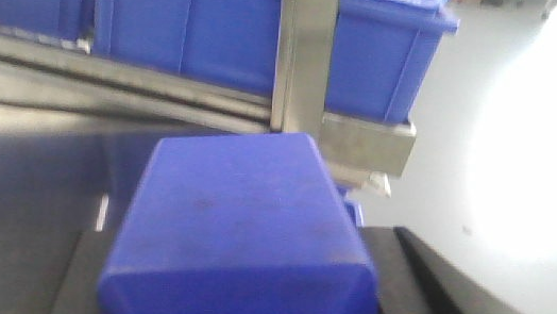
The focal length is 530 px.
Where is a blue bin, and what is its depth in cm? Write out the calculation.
Position in the image: (236, 286)
Endpoints: (106, 263), (371, 263)
Span in pixels = 371 - 106 = 265 px
Actual span ~ 3.8 cm
Distance from the camera = focal length * actual span / span in pixels = 530 * 3.8 / 265 = 7.6 cm
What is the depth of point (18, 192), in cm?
51.5
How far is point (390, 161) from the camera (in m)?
0.69
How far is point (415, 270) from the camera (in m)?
0.10
